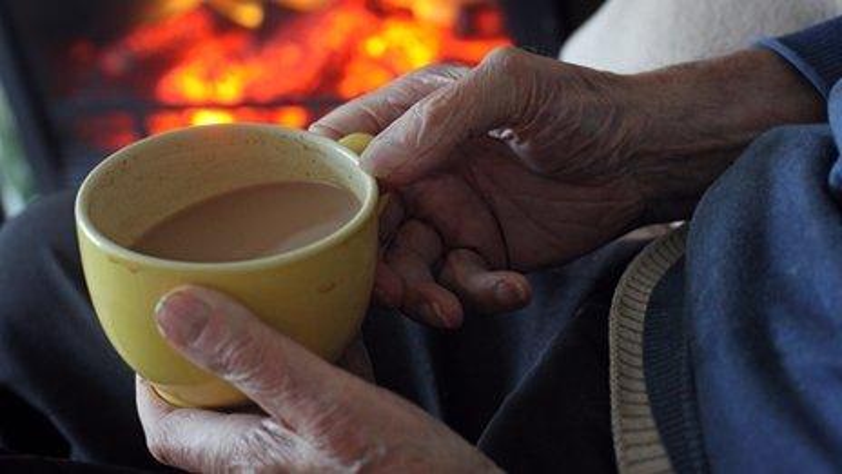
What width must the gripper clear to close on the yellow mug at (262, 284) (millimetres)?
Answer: ~97mm
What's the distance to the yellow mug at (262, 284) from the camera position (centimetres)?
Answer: ~53.4cm
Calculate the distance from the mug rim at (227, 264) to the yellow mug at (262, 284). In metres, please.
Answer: ~0.013m
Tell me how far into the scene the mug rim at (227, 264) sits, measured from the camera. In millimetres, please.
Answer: ~534mm
